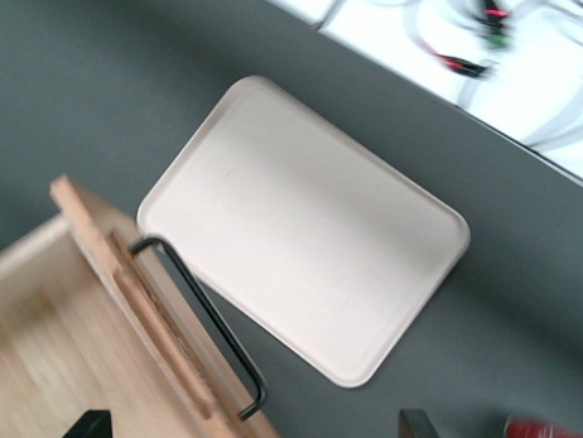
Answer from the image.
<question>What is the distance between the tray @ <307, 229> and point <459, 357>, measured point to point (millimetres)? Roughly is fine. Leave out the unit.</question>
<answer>254</answer>
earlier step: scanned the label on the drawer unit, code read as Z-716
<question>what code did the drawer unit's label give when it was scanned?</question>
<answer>it was Z-716</answer>
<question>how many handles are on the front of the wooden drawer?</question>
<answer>there is one handle on it.</answer>
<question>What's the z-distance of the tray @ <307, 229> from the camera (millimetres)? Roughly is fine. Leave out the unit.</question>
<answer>645</answer>
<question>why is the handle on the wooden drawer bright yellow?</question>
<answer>it's not yellow, it's black</answer>
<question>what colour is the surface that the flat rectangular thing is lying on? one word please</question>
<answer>grey</answer>
